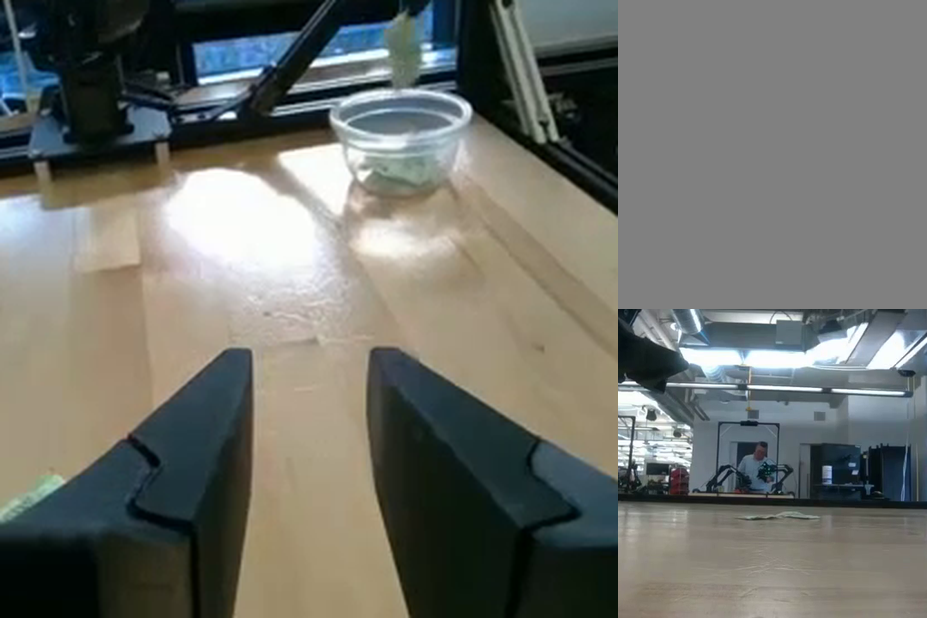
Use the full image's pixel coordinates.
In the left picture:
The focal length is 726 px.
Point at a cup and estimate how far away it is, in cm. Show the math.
Position in the image: (402, 141)
Edges: (337, 140), (460, 140)
Apparent size = 460 - 337 = 123 px
Real size ~ 8.4 cm
Depth = focal length * real size / apparent size = 726 * 8.4 / 123 = 49.6 cm
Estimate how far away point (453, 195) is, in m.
0.516
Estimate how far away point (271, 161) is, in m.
0.588
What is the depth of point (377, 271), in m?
0.445
